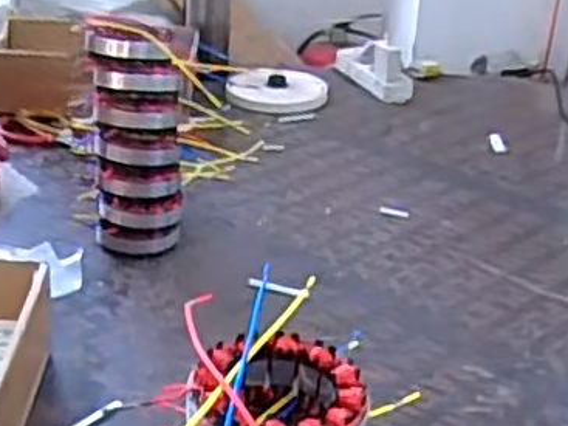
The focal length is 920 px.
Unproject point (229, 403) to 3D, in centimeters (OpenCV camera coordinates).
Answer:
(-2.5, 8.8, 41.7)

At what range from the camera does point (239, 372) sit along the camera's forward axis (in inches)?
17.23

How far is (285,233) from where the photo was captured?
103.8 centimetres

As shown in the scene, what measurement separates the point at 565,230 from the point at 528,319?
0.217 metres

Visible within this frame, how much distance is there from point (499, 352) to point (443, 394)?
3.70 inches

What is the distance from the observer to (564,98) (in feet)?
4.810

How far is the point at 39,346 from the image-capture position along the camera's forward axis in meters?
0.731

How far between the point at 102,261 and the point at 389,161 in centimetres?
46.2

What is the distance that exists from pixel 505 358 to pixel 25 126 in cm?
72.4

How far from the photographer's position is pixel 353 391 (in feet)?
1.451

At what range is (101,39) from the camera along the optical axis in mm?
897

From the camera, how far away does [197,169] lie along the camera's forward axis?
1.050m

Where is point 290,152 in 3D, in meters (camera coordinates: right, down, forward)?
(0.008, -0.079, 1.254)

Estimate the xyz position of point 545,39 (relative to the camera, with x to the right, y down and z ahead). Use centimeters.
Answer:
(45.0, -29.5, 163.6)

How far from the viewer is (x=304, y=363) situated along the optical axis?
1.526 ft

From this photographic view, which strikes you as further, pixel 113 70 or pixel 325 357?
pixel 113 70

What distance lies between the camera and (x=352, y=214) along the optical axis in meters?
1.091

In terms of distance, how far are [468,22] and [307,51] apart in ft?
1.377

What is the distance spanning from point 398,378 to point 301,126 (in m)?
0.631
